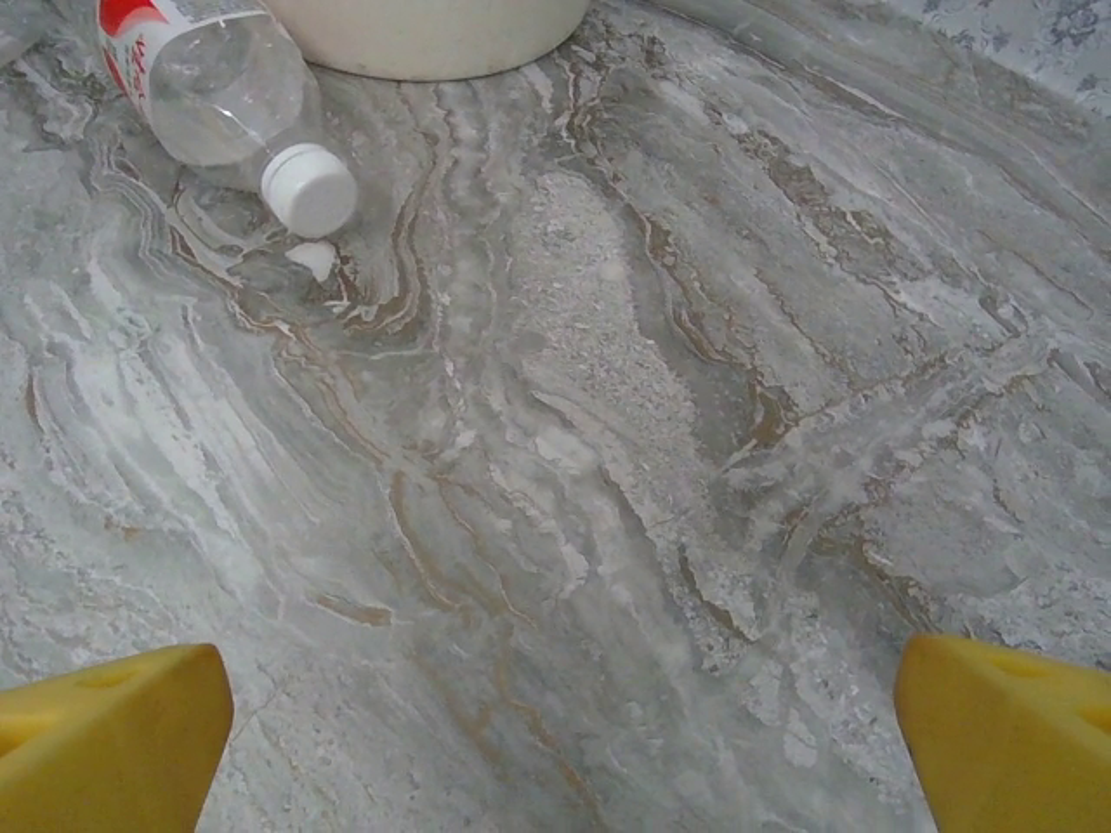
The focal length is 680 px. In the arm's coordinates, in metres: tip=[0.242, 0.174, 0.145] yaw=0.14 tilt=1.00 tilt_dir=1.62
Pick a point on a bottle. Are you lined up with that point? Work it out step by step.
Bottle: pixel (214, 73)
Spot straight below the gripper: (504, 761)
Offset right in the picture ≈ -0.120 m
Offset up in the picture ≈ 0.224 m
Picture right, in the arm's axes = (cos(yaw), sin(yaw)) = (cos(0.14), sin(0.14)) = (0.990, 0.140)
Picture up, in the arm's axes = (-sin(yaw), cos(yaw)) = (-0.140, 0.990)
Move = offset right × picture right + offset up × picture up = -0.120 × (0.990, 0.140) + 0.224 × (-0.140, 0.990) = (-0.150, 0.205) m
New position = tip + move = (0.242, 0.174) + (-0.150, 0.205) = (0.092, 0.379) m
Distance to move = √((-0.150)² + 0.205²) = 0.254 m
Lined up (within 0.02 m)? 0.254 ≥ 0.02, so no
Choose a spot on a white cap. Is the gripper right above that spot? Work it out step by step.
White cap: pixel (309, 190)
Spot straight below the gripper: (504, 761)
Offset right in the picture ≈ -0.080 m
Offset up in the picture ≈ 0.180 m
Picture right, in the arm's axes = (cos(yaw), sin(yaw)) = (cos(0.14), sin(0.14)) = (0.990, 0.140)
Picture up, in the arm's axes = (-sin(yaw), cos(yaw)) = (-0.140, 0.990)
Move = offset right × picture right + offset up × picture up = -0.080 × (0.990, 0.140) + 0.180 × (-0.140, 0.990) = (-0.104, 0.167) m
New position = tip + move = (0.242, 0.174) + (-0.104, 0.167) = (0.138, 0.341) m
Distance to move = √((-0.104)² + 0.167²) = 0.197 m
Lined up (within 0.02 m)? 0.197 ≥ 0.02, so no
